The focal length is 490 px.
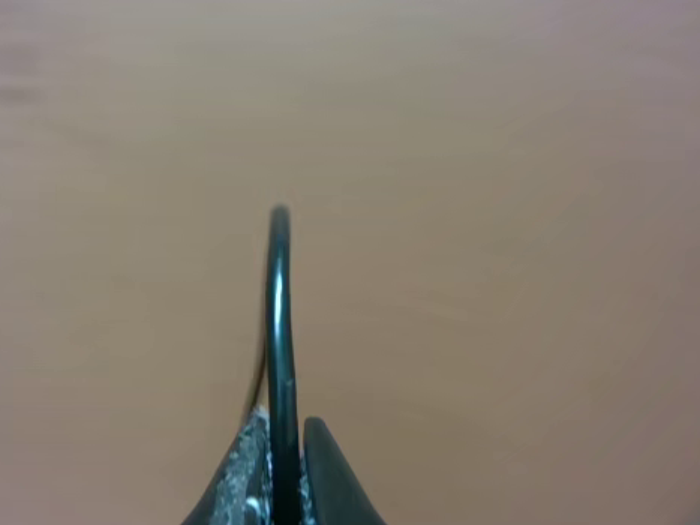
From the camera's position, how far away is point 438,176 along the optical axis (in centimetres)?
33.6

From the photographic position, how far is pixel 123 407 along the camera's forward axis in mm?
417

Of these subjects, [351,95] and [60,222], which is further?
[60,222]

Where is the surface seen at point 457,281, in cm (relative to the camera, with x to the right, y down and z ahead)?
(7.9, 1.4, 37.2)

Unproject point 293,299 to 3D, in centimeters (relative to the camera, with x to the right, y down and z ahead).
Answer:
(-4.5, 2.8, 37.4)

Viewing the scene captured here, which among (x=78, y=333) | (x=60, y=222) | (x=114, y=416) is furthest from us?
(x=114, y=416)

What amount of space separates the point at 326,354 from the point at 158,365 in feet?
0.47

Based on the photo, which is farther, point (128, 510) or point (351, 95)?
point (128, 510)

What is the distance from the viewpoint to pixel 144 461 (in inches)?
17.51

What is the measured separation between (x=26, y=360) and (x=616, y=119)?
0.49 m

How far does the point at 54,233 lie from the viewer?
1.143ft

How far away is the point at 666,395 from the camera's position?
0.42 metres

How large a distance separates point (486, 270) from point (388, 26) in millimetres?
181

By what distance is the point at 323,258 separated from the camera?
0.36 metres

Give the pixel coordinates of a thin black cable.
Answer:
(278, 294)

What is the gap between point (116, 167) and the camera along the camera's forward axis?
1.086 feet

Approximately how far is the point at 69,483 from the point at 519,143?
505mm

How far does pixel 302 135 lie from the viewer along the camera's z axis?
0.32 m
